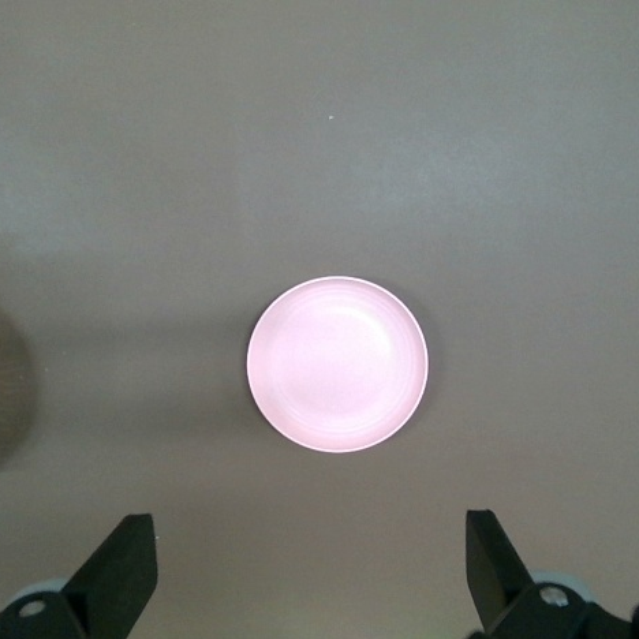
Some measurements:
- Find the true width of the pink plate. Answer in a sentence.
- The span of the pink plate from edge to edge is 19.6 centimetres.
